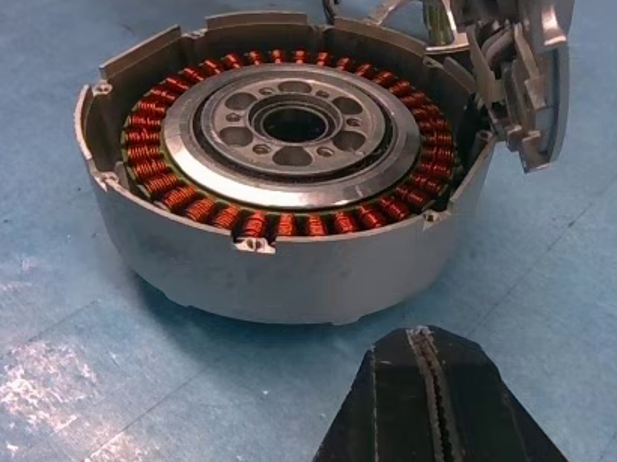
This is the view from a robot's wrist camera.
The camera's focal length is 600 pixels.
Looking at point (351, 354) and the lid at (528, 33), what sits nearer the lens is the lid at (528, 33).
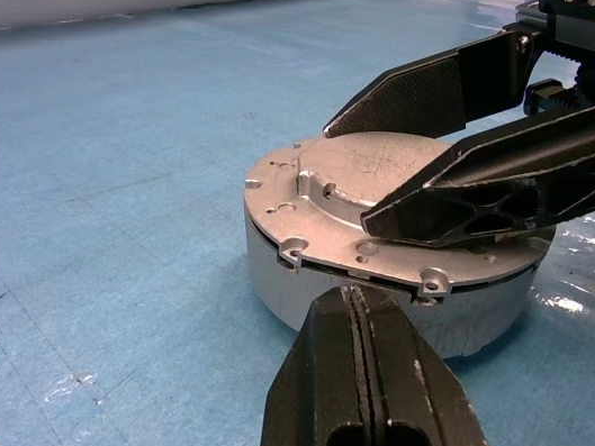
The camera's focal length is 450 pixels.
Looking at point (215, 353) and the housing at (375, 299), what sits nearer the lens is the housing at (375, 299).
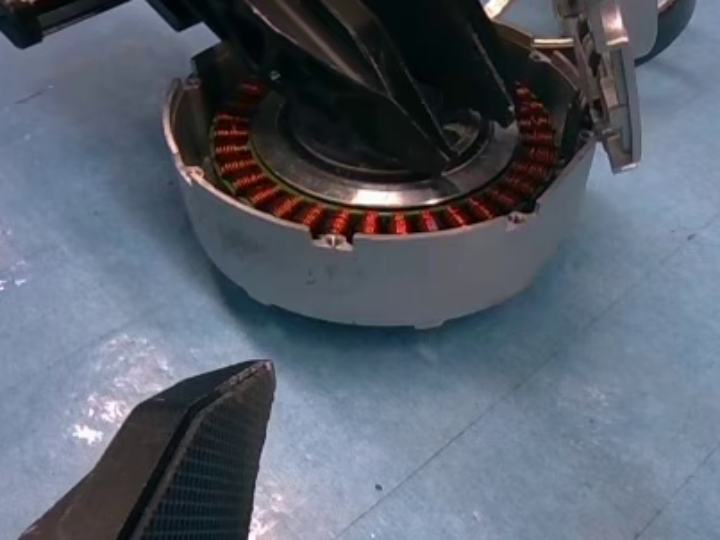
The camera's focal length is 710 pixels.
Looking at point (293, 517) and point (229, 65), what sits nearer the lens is point (293, 517).
